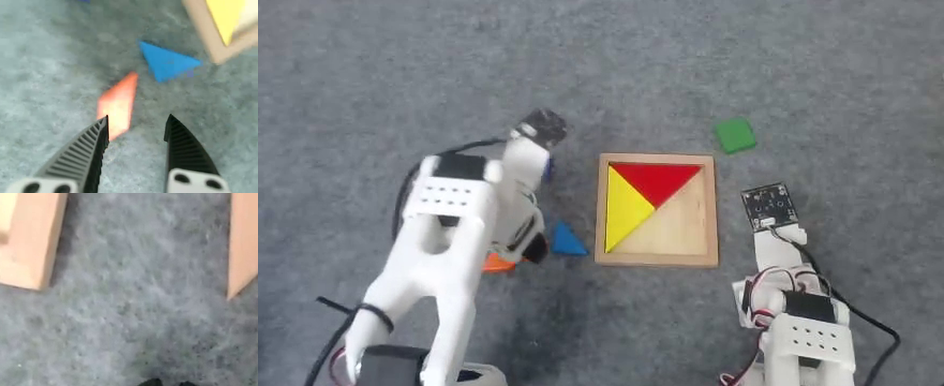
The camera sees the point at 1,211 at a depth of 4.7 inches.
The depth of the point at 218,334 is 4.8 inches.
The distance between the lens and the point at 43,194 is 4.4 inches.
